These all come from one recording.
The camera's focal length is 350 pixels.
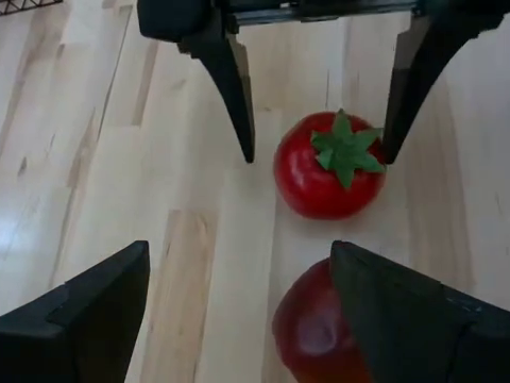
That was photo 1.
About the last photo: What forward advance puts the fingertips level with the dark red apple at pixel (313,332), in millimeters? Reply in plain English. Something like 45 mm.
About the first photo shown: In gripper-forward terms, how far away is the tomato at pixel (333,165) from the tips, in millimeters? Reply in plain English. Close to 93 mm.
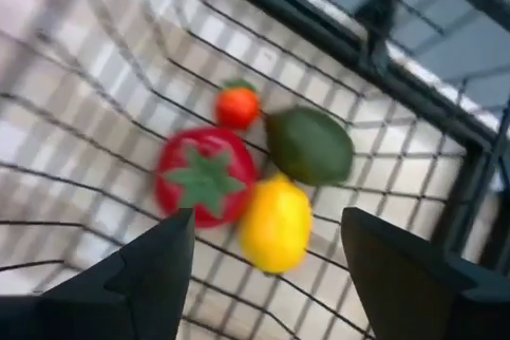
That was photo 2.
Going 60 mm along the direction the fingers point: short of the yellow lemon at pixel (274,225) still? yep
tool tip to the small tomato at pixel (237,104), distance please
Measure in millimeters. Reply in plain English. I estimate 154 mm.
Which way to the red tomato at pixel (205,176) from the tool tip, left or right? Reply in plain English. I'm going with left.
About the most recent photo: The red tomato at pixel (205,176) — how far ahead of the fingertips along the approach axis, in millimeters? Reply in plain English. Around 92 mm forward.
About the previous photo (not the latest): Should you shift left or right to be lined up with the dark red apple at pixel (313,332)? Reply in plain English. Confirmed: right.
